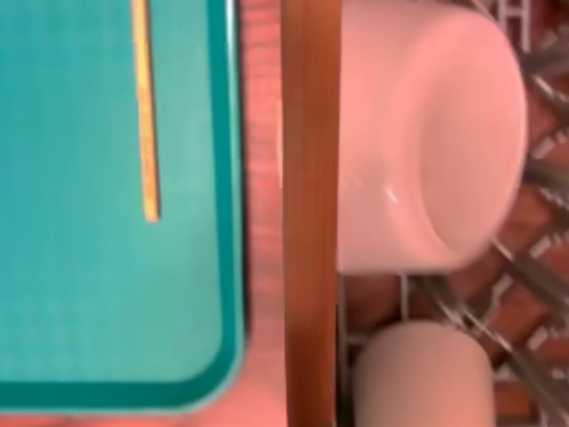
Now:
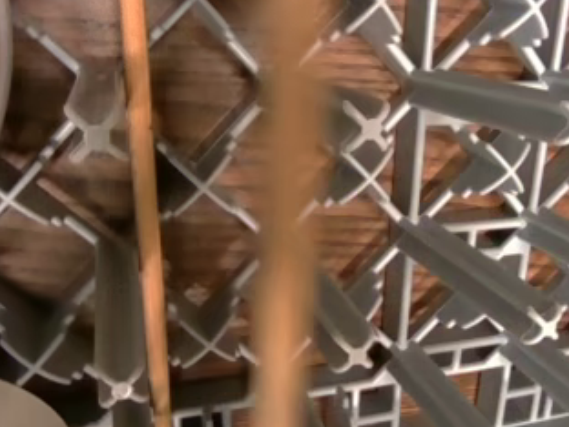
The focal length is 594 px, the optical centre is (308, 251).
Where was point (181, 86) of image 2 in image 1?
[563, 167]
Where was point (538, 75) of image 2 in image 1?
out of view
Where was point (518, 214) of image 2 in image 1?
out of view
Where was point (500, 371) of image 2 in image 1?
out of view
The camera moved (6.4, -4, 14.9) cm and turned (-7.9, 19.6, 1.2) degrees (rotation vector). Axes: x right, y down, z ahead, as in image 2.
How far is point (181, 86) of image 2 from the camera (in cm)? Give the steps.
Same point in image 1: (563, 167)
Lens distortion: small
With the camera's turn undone = (563, 167) rotated by (7.9, -19.6, -1.2) degrees = (347, 88)
Parallax in x = 347 - 181 = 166 px
Pixels from centre = 347 - 308 = 39 px
Depth = (focal length * move right - pixels from centre * move ahead) / parallax = (594 * 6.4 - 39 * 14.9) / 166 = (3801.6 - 581.1) / 166 = 3220.5 / 166 = 19.4 cm
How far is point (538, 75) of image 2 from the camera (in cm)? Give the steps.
Same point in image 1: out of view, so can't triangulate
Depth ~ 21.0 cm
